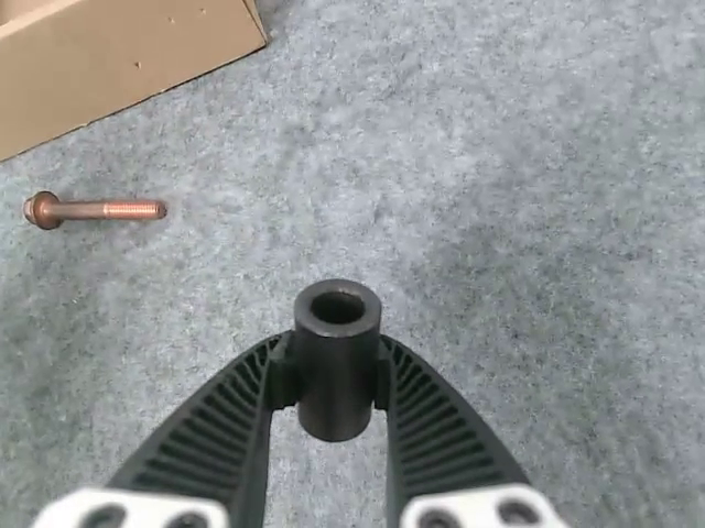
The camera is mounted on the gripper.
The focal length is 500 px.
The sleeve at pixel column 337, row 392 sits 116 mm from the camera.
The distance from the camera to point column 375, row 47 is 264 mm.
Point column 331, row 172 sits 245 mm from the camera.
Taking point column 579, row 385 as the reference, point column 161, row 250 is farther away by 59 mm.
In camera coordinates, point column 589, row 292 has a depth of 202 mm.
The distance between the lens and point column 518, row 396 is 195 mm.
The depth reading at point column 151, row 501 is 74 mm.
